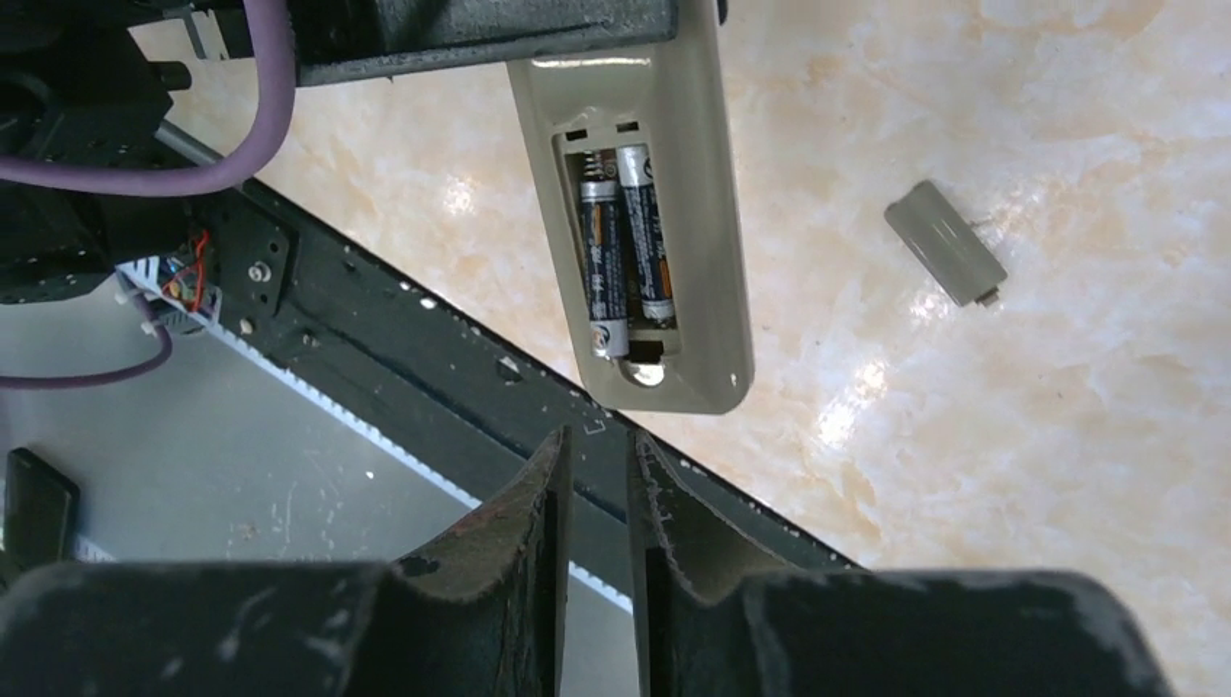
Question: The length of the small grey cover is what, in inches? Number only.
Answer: 2.4

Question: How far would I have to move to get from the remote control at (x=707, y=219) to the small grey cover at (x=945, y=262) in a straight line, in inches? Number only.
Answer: 7.5

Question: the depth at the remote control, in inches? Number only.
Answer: 5.6

